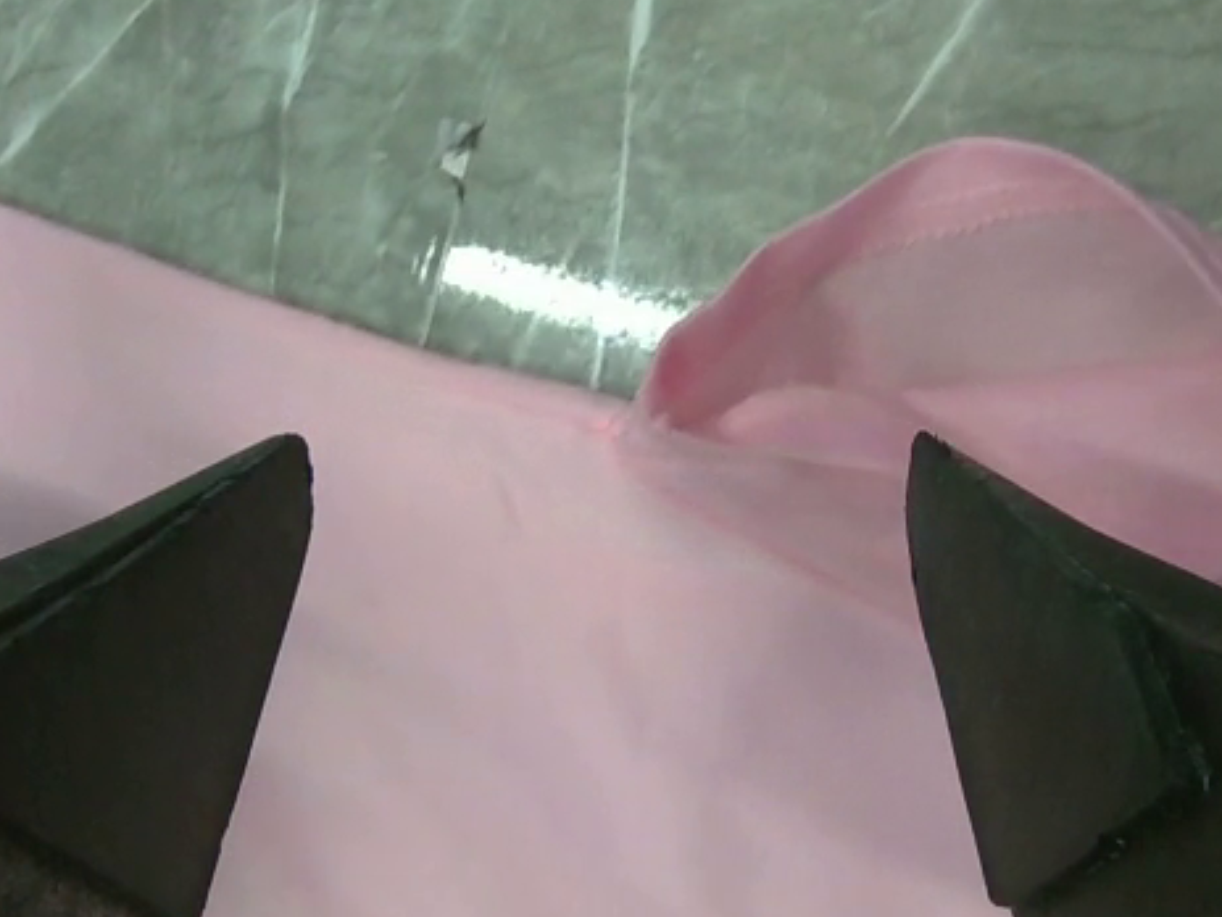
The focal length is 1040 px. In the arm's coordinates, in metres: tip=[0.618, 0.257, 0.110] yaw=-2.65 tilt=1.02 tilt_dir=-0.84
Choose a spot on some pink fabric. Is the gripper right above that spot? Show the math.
Pink fabric: pixel (604, 712)
Spot straight below the gripper: (759, 452)
Offset right in the image ≈ -0.038 m
Offset up in the image ≈ -0.060 m
Image right, in the arm's axes = (cos(yaw), sin(yaw)) = (cos(-2.65), sin(-2.65)) = (-0.882, -0.472)
Image up, in the arm's axes = (-sin(yaw), cos(yaw)) = (0.472, -0.882)
Move = offset right · image right + offset up · image up = -0.038 · (-0.882, -0.472) + (-0.060) · (0.472, -0.882) = (0.005, 0.071) m
Goal = tip + move = (0.618, 0.257) + (0.005, 0.071) = (0.623, 0.328) m
Distance to move = √(0.005² + 0.071²) = 0.071 m
Lined up (within 0.02 m)? 0.071 ≥ 0.02, so no
